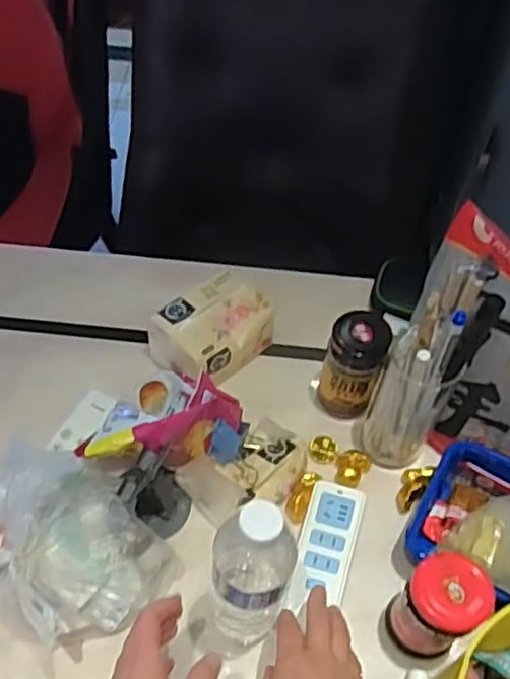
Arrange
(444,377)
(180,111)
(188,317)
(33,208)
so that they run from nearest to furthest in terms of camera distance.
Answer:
(444,377) < (188,317) < (180,111) < (33,208)

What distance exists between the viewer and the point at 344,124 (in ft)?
3.635

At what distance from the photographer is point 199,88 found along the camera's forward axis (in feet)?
3.728

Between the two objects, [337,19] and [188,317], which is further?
[337,19]

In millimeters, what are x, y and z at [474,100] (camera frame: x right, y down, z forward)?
(474, -502, 1660)

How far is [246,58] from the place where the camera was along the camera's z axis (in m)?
1.101

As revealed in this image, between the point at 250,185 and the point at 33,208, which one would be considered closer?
the point at 250,185

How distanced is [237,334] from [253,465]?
0.165 m

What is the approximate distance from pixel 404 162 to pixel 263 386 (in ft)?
1.721

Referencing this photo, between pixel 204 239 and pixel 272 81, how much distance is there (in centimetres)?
26.9

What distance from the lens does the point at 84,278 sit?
3.097 ft

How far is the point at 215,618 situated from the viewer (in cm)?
64.5

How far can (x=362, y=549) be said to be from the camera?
0.714 meters

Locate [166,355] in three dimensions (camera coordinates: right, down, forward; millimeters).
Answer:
(-105, 22, 806)

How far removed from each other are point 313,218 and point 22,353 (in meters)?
0.563

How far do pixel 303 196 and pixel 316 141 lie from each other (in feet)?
0.278

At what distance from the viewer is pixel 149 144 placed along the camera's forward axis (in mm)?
1189

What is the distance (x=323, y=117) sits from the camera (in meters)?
1.112

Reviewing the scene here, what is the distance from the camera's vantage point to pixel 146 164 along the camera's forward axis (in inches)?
47.38

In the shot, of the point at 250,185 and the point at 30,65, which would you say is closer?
the point at 250,185

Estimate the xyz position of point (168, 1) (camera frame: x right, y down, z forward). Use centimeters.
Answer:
(-12.8, -47.0, 108.6)

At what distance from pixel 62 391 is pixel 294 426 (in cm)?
27.3

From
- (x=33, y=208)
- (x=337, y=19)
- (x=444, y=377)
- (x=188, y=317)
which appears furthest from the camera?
(x=33, y=208)
